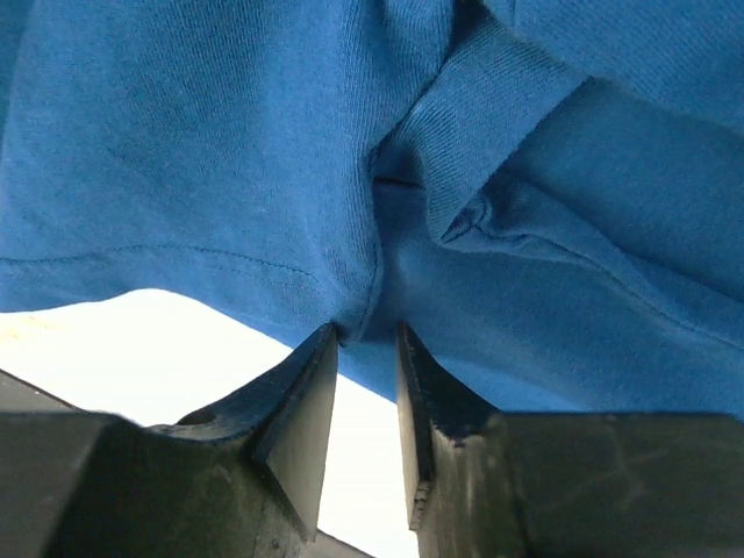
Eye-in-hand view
how far is the blue cloth at (509, 177) off the gripper centerline, left or right?
3.4 centimeters to the right
How far from the camera would you say the blue cloth at (509, 177) is?
10.2 centimeters
